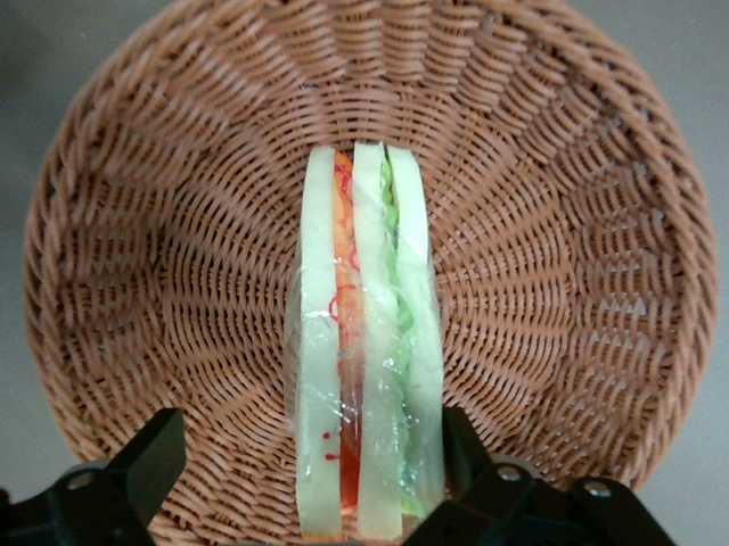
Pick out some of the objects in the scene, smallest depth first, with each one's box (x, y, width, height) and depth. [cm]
1. wrapped sandwich: [285, 143, 159, 396]; 13.8 cm
2. brown wicker basket: [25, 0, 691, 544]; 22.0 cm

